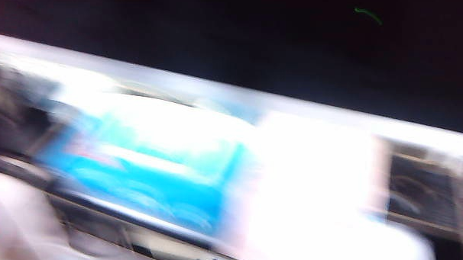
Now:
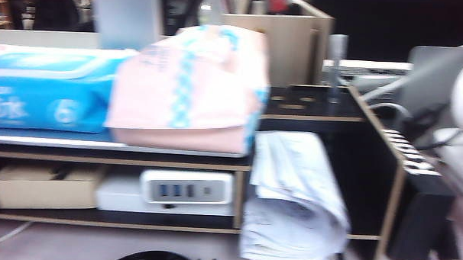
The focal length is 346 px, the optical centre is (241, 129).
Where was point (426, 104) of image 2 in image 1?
out of view
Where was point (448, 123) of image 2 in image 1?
out of view
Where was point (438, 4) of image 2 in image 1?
out of view
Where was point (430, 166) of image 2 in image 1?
out of view
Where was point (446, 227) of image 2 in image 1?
out of view
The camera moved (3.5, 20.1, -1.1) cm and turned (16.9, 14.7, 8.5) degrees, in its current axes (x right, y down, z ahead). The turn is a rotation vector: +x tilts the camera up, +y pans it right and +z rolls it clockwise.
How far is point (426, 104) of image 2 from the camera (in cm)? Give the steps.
Same point in image 1: out of view, so can't triangulate
Estimated depth ≈ 51.4 cm
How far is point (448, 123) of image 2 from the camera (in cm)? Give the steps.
Same point in image 1: out of view, so can't triangulate
Estimated depth ≈ 51.2 cm
